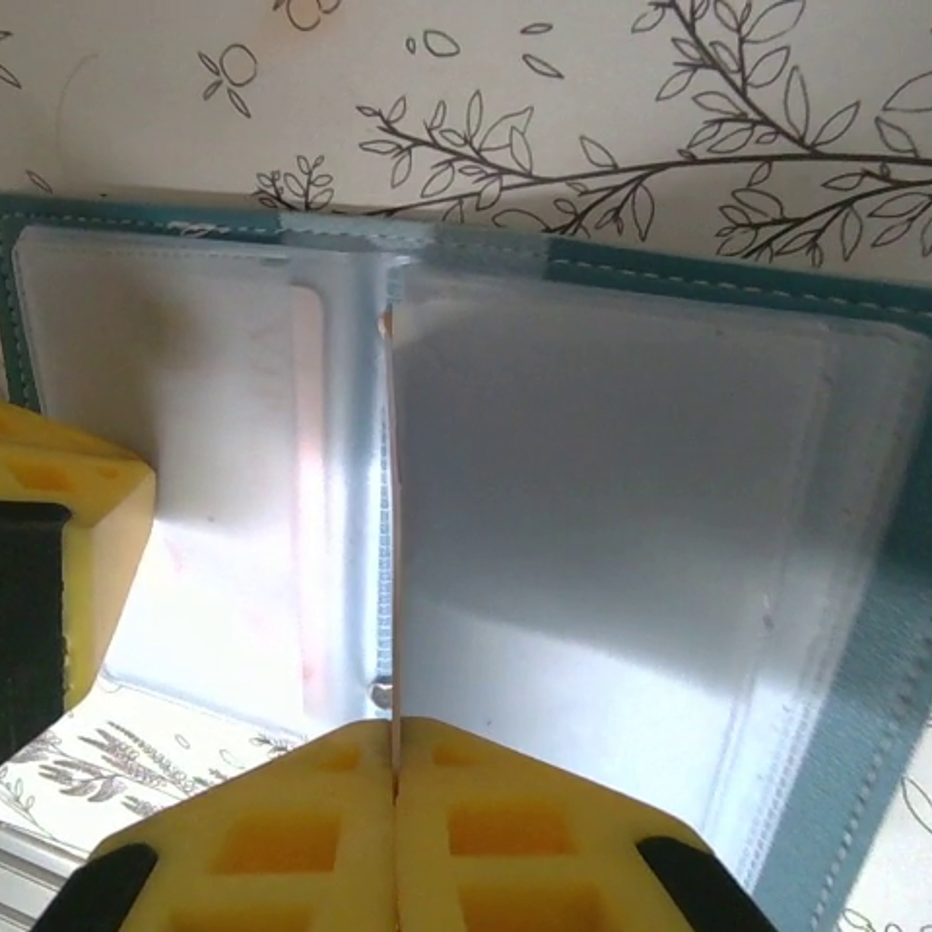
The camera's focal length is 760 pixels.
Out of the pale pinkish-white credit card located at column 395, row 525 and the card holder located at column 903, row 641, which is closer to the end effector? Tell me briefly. My pick is the pale pinkish-white credit card.
